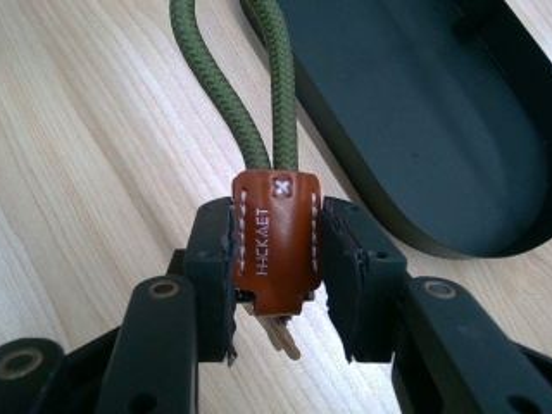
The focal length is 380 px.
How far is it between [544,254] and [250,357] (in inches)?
8.34

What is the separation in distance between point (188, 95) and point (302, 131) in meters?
0.08

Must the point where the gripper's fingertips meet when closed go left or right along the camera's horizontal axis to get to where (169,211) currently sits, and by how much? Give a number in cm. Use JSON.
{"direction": "left", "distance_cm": 6.4}

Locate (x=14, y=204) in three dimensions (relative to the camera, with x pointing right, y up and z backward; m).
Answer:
(-0.153, 0.002, -0.206)

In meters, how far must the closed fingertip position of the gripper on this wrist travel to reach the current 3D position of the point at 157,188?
0.14

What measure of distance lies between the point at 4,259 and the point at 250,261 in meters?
0.18

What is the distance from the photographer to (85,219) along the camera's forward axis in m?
0.21

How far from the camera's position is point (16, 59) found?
22.3cm

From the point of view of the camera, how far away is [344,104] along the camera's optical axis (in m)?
0.26

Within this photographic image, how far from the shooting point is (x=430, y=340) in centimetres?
6.3

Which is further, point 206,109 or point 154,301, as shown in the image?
point 206,109

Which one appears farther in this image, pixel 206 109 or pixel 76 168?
pixel 206 109

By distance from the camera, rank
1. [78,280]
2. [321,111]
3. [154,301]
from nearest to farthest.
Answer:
[154,301]
[78,280]
[321,111]

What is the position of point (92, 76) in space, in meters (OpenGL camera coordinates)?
(-0.118, 0.084, -0.231)

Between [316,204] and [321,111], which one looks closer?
[316,204]

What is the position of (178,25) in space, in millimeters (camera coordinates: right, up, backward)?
(-27, 51, -103)

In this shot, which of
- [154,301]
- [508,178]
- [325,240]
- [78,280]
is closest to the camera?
[154,301]

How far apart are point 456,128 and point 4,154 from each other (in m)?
0.30

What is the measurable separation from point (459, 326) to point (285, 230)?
47 millimetres

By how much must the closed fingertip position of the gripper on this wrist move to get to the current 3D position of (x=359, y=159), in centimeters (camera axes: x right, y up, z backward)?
(5.0, 3.7, -11.6)

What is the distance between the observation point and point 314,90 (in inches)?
9.27

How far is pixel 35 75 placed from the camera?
0.733 feet

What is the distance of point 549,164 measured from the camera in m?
0.28

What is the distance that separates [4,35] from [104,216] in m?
0.14

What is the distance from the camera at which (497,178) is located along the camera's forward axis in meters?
0.27

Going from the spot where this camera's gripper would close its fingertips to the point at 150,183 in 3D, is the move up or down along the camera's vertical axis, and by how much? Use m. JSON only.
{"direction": "up", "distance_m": 0.023}

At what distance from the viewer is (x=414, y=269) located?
0.813ft
